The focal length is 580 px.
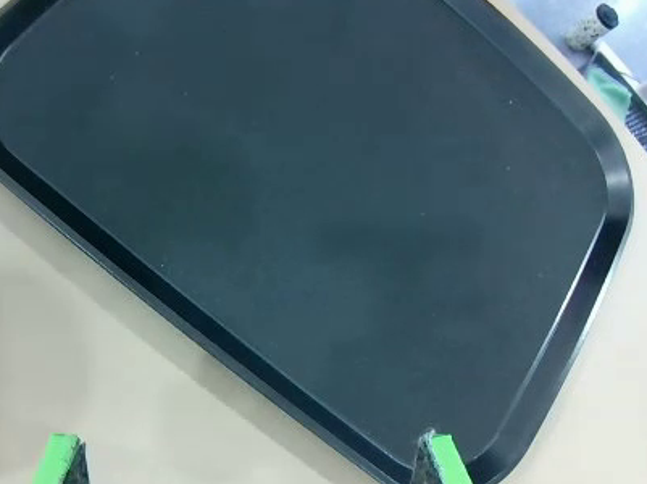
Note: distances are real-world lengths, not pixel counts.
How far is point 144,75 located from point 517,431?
0.265m

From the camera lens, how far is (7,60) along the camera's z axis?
24.7 cm

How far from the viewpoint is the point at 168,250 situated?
25.6 cm

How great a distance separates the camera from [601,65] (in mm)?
1471

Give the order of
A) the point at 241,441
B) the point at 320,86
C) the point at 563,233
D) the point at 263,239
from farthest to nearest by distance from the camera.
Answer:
the point at 563,233, the point at 320,86, the point at 263,239, the point at 241,441

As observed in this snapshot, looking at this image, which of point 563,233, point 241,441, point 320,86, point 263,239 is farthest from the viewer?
point 563,233

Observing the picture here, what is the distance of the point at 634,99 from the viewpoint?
1511 mm

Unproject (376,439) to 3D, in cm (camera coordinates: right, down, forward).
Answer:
(2.7, 9.5, 26.9)

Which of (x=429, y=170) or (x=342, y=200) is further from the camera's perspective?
(x=429, y=170)

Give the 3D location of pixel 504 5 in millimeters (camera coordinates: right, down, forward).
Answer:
(123, -157, 355)

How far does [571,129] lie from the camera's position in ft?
1.153

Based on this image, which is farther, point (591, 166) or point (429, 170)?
point (591, 166)

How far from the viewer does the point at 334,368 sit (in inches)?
10.62

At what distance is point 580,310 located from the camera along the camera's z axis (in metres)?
0.318

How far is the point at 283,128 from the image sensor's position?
286 mm

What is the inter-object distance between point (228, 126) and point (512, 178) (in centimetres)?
16.4

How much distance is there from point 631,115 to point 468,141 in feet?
4.861

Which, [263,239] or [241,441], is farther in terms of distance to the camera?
[263,239]

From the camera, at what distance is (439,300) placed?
0.294m

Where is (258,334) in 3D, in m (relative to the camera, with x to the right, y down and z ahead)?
(-0.029, 0.042, 0.262)

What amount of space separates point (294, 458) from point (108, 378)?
0.093 m

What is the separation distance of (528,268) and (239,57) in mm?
194

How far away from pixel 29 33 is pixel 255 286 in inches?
6.76
